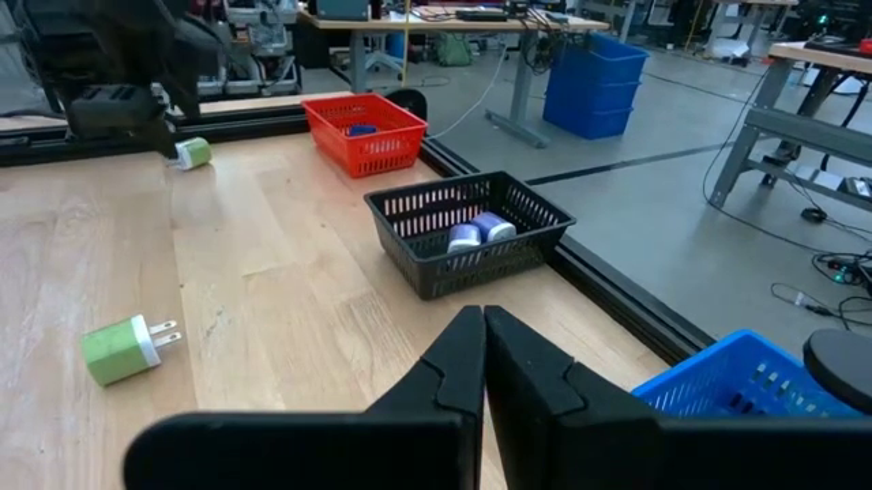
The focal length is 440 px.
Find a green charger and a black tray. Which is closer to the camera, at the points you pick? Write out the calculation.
Green charger: at (119, 347), depth: about 26.4 cm
Black tray: at (418, 210), depth: about 41.8 cm
Compare the depths: 26.4 < 41.8
Answer: green charger
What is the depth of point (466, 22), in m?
2.144
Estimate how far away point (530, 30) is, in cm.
228.9
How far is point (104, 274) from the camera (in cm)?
35.8
